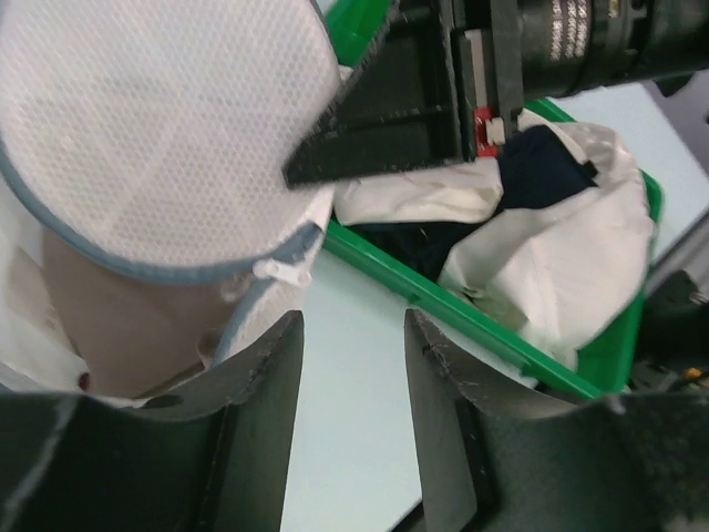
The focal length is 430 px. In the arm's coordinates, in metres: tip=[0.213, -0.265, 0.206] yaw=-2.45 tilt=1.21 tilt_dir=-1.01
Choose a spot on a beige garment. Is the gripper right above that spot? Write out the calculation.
Beige garment: pixel (136, 331)
Where the gripper would land: (270, 362)
Offset right in the picture ~ -0.091 m
Offset up in the picture ~ 0.016 m
Picture right, in the arm's axes = (cos(yaw), sin(yaw)) = (cos(-2.45), sin(-2.45)) = (-0.770, -0.638)
Picture up, in the arm's axes = (-sin(yaw), cos(yaw)) = (0.638, -0.770)
Move = offset right * picture right + offset up * picture up = -0.091 * (-0.770, -0.638) + 0.016 * (0.638, -0.770) = (0.080, 0.046) m
Goal = tip + move = (0.213, -0.265) + (0.080, 0.046) = (0.293, -0.219) m
Length of the move = sqrt(0.080**2 + 0.046**2) = 0.092 m
Lined up (within 0.02 m)? 0.092 >= 0.02, so no
